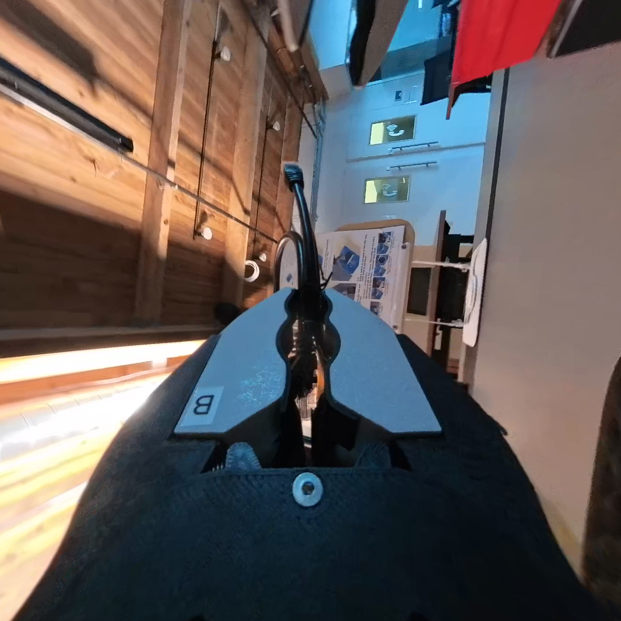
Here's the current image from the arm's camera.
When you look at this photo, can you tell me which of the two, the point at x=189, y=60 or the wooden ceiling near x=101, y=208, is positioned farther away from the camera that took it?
the point at x=189, y=60
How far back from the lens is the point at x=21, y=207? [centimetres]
182.6 centimetres or so.
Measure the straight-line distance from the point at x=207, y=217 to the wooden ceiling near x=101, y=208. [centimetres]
About 125.4 centimetres apart.
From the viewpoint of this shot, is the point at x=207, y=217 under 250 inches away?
Yes.
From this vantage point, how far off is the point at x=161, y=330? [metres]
It's 2.463 metres away.
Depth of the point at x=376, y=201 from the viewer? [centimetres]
It's about 489.1 centimetres away.
